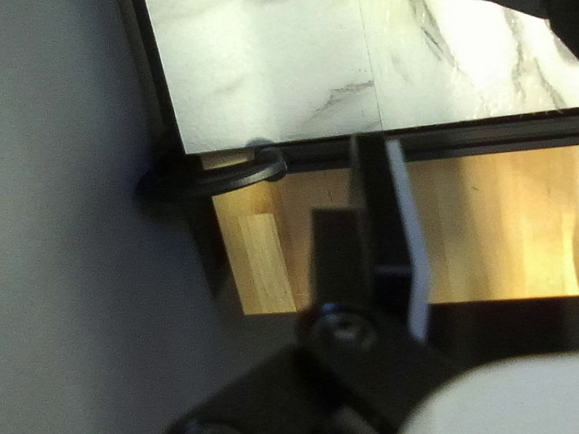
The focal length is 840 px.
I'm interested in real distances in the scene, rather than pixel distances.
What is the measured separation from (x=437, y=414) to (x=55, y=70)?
0.516m

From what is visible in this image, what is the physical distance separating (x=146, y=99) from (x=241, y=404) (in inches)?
22.93

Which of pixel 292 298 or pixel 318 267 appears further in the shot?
pixel 292 298

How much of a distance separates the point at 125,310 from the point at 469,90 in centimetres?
29.5

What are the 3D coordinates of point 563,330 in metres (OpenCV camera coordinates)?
(0.219, 0.091, 0.682)

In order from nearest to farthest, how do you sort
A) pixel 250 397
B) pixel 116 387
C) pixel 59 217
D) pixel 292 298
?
pixel 250 397 → pixel 59 217 → pixel 116 387 → pixel 292 298

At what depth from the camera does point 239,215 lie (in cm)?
69.3

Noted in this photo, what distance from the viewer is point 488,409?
0.074m

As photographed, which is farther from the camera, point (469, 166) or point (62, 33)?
point (469, 166)

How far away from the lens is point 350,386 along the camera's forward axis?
0.094 m

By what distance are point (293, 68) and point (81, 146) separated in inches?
6.41

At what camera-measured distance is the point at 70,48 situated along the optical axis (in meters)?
0.568

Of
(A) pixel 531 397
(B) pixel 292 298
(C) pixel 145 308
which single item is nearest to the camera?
(A) pixel 531 397

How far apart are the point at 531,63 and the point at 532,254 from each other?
0.156 meters

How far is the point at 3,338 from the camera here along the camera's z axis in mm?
478

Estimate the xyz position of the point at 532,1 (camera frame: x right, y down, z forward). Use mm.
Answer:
(160, -141, 546)

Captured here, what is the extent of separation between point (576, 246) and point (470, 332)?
0.385 ft

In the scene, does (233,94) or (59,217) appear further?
(233,94)

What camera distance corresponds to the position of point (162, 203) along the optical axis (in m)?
0.689

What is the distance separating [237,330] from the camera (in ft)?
2.548

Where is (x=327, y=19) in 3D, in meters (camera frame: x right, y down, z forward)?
(0.027, -0.140, 0.590)

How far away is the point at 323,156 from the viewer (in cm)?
63.4

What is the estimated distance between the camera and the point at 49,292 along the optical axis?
1.722ft
